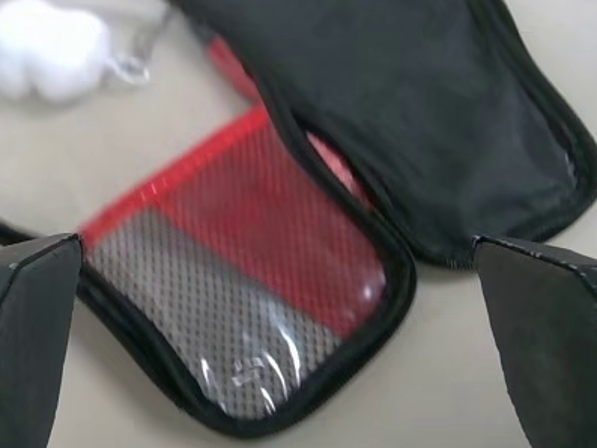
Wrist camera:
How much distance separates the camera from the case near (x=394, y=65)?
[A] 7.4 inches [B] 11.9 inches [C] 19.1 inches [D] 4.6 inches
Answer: B
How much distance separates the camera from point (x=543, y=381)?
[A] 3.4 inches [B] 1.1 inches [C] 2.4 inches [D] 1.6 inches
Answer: A
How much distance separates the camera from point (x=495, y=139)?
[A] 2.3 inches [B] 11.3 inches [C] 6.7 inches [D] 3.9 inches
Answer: B
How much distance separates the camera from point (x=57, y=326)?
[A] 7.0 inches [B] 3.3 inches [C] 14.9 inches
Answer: B
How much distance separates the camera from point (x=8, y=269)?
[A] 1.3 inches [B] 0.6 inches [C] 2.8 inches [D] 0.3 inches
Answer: C
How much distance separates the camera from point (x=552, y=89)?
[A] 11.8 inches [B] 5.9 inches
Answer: A
